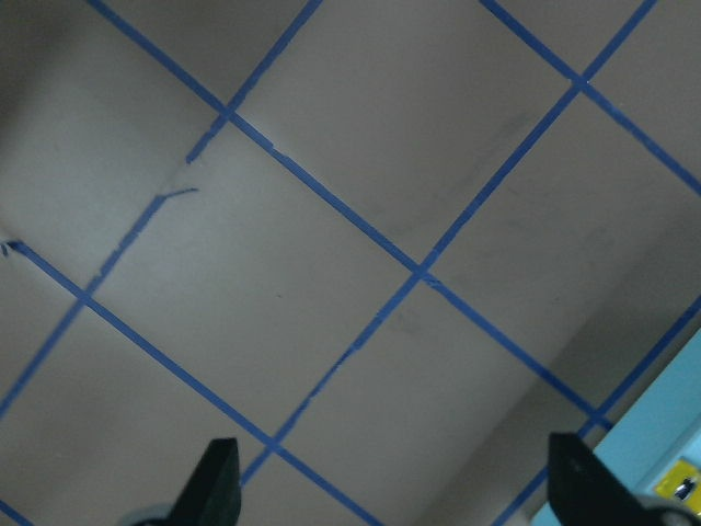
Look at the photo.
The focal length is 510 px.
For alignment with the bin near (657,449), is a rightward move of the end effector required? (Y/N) Y
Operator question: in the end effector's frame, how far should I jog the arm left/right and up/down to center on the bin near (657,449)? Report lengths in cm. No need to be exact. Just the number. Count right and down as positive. [26, 13]
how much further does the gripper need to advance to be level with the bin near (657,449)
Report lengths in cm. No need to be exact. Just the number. 27
